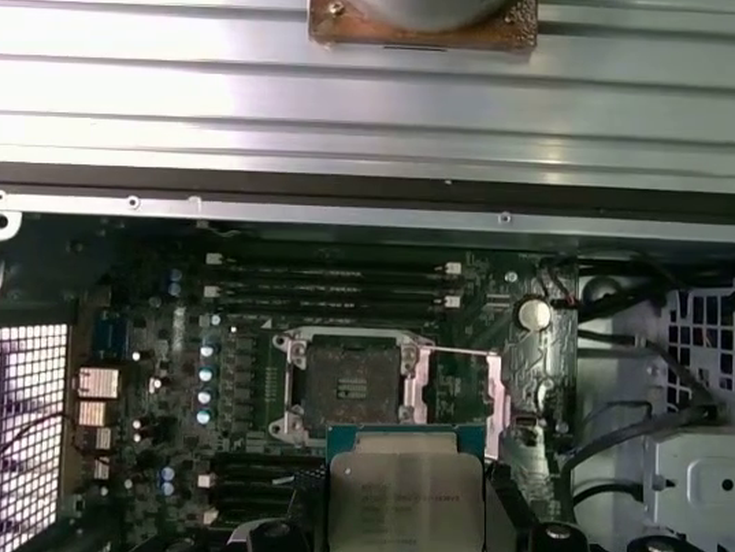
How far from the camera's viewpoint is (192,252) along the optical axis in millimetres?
350

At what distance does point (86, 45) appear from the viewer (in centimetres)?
38.0

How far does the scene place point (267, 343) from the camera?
346mm

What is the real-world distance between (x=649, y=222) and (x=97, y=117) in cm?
35.4

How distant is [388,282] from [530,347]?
0.100m

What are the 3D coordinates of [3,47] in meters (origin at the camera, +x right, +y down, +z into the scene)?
(-0.255, -0.160, 0.379)

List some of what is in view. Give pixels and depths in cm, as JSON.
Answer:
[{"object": "open socket", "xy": [352, 384], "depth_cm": 34.3}]

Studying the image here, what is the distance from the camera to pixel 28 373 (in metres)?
0.274

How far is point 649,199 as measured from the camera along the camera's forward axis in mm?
199

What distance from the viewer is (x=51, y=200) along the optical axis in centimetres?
20.1

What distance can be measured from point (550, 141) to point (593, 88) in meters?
0.049

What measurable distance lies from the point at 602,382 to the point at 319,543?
0.280 m

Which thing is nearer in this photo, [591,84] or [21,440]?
[21,440]

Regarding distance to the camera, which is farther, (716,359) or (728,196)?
(716,359)

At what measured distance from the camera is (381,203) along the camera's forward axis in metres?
0.200

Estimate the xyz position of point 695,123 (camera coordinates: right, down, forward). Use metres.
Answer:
(0.231, -0.107, 0.376)

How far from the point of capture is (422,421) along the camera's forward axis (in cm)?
33.2

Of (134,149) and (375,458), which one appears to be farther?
(134,149)
